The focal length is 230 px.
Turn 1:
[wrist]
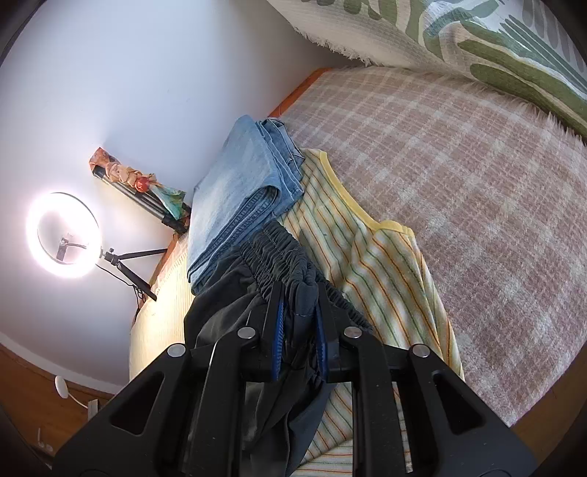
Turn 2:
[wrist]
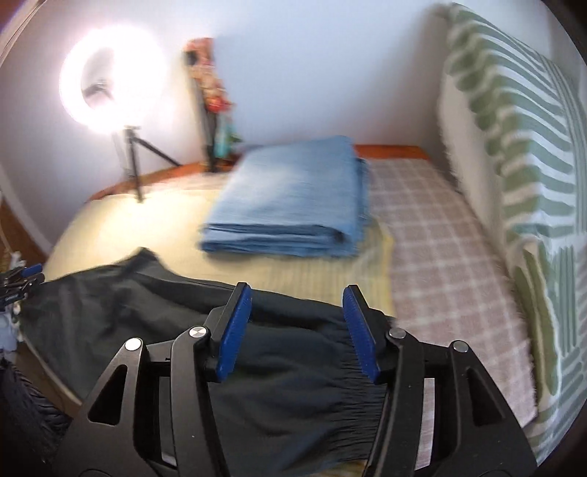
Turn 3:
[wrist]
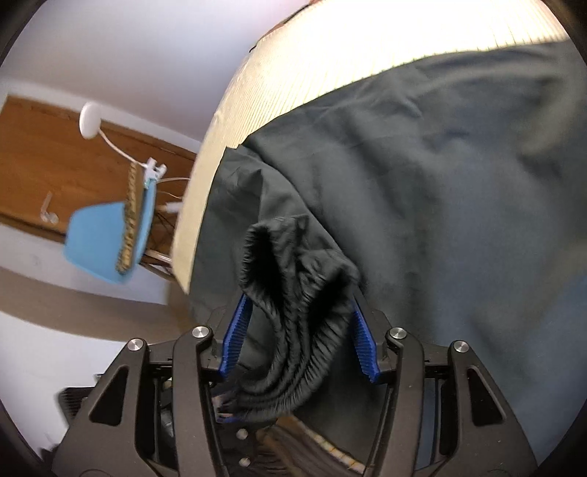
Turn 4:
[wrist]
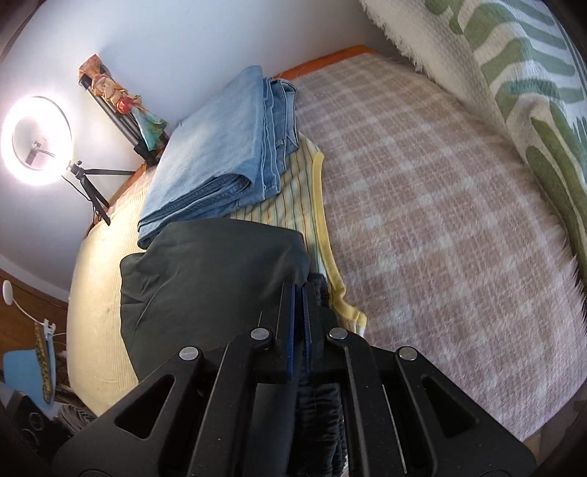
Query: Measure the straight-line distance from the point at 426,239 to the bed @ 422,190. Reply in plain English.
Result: The distance is about 4.4 centimeters.
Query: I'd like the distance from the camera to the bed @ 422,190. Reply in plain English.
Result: Roughly 16.8 centimeters.
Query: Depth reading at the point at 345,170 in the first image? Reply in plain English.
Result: The depth is 24.3 centimeters.
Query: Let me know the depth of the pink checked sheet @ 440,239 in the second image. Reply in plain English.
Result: That's 29.8 centimeters.
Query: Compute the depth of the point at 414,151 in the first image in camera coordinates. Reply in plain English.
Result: 18.9 centimeters or so.
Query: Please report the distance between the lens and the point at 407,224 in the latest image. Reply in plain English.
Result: 16.2 centimeters, roughly.
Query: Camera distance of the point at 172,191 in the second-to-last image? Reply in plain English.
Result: Looks like 131.0 centimeters.
